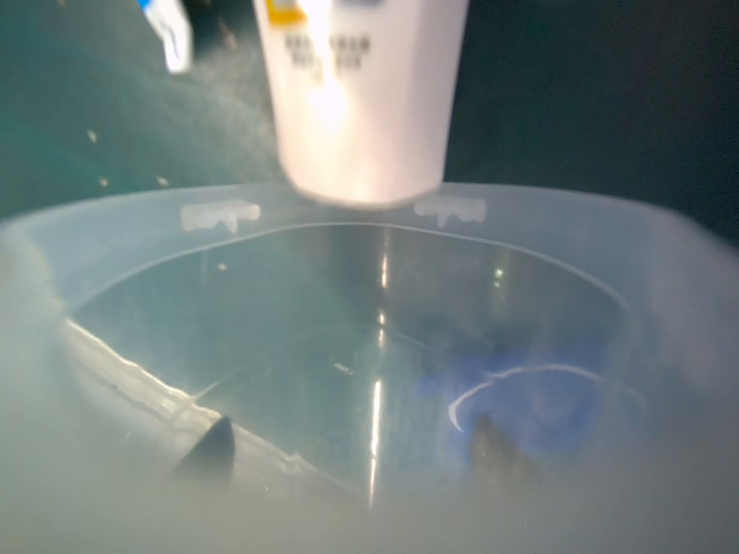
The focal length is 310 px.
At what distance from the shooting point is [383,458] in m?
0.154

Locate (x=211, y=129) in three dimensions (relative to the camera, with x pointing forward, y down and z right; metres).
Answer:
(0.087, -0.041, -0.047)

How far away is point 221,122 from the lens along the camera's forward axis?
0.279 feet

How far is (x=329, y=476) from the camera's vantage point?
0.505 ft

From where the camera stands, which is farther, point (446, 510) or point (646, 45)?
point (446, 510)

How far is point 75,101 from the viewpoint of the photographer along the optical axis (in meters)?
0.085

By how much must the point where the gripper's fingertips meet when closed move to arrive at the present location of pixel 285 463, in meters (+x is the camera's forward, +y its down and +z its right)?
(0.064, 0.044, -0.037)

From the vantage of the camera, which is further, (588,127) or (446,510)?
(446,510)

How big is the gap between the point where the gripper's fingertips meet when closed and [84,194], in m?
0.125

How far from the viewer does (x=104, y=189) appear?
0.105 m

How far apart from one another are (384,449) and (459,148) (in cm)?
13.2

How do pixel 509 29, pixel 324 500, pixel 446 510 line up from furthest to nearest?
1. pixel 324 500
2. pixel 446 510
3. pixel 509 29

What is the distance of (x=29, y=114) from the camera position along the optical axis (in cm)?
8.9

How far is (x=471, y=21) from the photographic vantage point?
2.60 inches

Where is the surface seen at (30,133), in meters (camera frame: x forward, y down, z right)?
(0.094, -0.045, -0.114)

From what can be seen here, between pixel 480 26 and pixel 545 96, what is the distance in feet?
0.073

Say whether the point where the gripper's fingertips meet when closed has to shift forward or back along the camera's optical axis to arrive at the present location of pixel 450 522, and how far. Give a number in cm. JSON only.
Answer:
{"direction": "forward", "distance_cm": 6.2}

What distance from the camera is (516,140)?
0.270 feet

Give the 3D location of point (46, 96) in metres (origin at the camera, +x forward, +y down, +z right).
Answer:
(0.085, -0.051, -0.099)

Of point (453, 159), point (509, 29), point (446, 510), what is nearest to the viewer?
point (509, 29)

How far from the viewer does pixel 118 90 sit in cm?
8.2

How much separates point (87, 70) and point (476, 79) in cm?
10.6

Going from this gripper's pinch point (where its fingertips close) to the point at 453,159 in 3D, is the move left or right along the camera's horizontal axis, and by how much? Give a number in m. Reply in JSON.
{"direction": "right", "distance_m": 0.030}

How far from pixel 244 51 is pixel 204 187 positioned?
0.045 m

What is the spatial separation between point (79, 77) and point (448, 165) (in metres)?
0.109

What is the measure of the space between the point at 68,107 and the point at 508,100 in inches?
5.01

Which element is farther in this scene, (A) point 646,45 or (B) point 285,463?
(B) point 285,463
